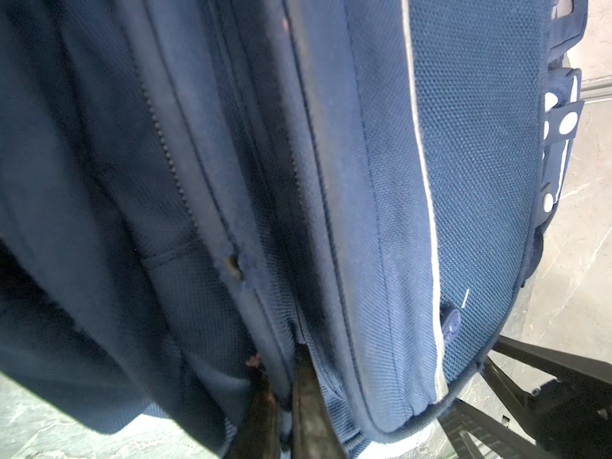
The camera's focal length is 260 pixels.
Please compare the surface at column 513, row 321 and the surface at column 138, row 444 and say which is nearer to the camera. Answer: The surface at column 138, row 444.
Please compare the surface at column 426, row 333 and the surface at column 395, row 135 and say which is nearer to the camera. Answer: The surface at column 395, row 135.
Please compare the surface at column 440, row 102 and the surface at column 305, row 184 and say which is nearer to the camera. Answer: The surface at column 305, row 184.
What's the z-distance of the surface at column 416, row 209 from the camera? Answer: Approx. 0.088 m.
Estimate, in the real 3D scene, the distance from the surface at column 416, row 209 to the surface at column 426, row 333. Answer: Approx. 0.055 m.
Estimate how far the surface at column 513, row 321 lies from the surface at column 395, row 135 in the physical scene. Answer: Approx. 0.638 m.
